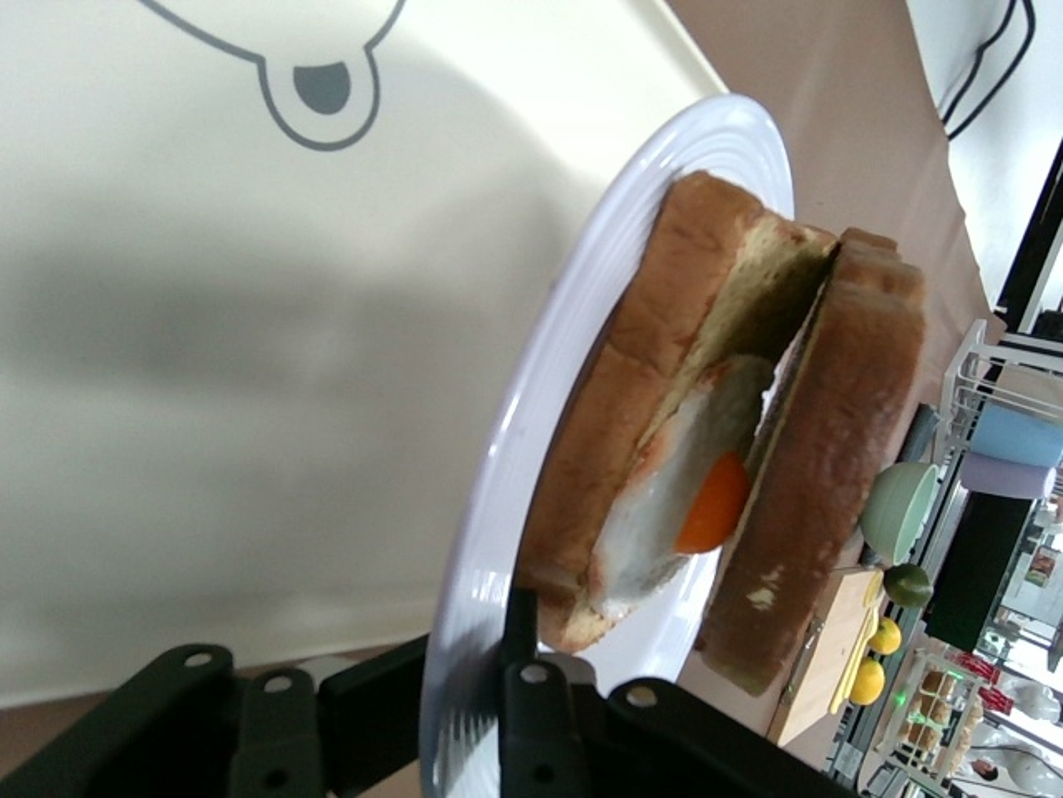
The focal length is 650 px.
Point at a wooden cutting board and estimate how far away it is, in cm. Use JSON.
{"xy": [839, 619], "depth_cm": 85.1}
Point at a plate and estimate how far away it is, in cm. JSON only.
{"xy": [724, 133], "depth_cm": 15.9}
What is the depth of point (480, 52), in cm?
21.0
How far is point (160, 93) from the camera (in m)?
0.150
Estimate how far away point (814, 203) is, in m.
0.438
